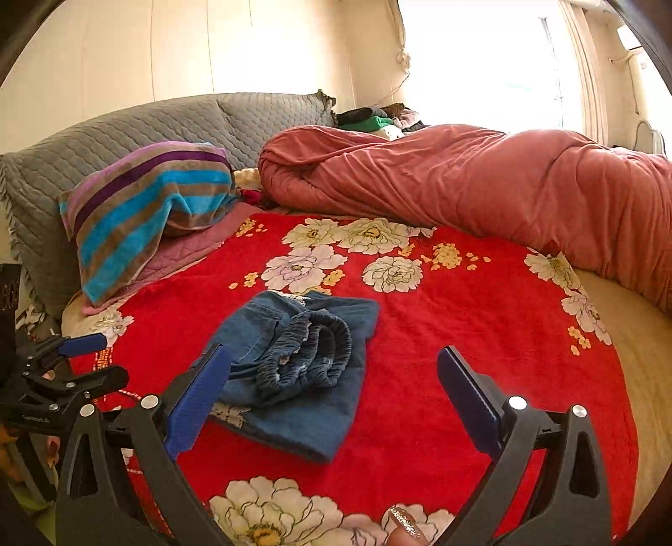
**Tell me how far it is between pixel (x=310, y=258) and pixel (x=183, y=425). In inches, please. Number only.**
18.3

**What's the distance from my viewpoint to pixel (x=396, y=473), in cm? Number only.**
16.8

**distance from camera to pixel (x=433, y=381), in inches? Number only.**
9.9

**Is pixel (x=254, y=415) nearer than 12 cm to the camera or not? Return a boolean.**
False

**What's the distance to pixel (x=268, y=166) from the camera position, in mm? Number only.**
814

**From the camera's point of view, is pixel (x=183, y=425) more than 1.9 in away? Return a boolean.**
True

